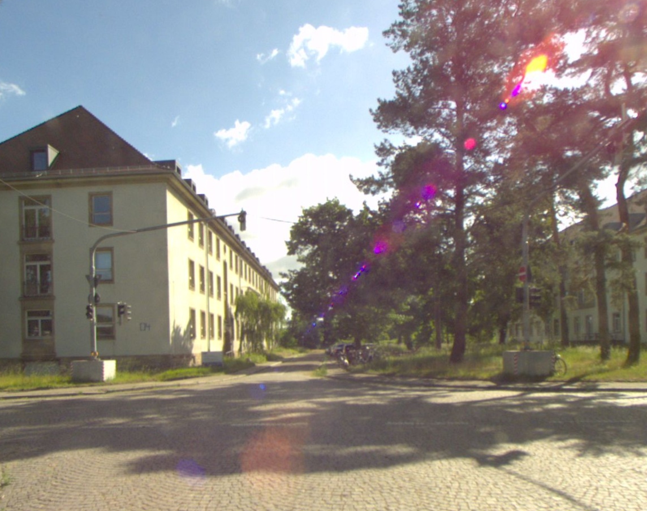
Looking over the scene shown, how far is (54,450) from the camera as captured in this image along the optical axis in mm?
7952

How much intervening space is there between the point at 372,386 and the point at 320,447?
12019 millimetres

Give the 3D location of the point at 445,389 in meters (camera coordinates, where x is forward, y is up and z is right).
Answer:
(18.12, -4.81, 4.29)

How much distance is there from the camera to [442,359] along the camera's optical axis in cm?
2865

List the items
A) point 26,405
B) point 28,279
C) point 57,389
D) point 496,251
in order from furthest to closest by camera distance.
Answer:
point 28,279
point 496,251
point 57,389
point 26,405

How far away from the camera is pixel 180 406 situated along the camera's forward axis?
13.6 meters

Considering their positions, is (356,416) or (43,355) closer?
(356,416)

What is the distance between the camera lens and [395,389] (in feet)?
58.7

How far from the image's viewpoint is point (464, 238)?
27.7 m

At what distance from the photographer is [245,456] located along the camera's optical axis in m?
7.25

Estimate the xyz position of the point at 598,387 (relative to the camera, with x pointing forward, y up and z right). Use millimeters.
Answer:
(16900, -4381, 8936)

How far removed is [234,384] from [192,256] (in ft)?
57.9

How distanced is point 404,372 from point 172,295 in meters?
15.7

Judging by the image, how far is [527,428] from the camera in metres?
9.45

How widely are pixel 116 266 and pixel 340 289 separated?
15.2 meters

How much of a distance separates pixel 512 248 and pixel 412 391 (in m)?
8.32

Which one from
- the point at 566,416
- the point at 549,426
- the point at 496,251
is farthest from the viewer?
the point at 496,251

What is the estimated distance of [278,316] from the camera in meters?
49.1

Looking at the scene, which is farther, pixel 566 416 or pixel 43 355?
pixel 43 355

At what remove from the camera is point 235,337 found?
50.1m

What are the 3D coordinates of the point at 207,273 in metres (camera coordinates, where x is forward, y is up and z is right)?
(40.33, -1.51, -9.30)

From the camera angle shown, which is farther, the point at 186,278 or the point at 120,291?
the point at 186,278

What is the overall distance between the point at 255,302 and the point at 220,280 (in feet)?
17.1
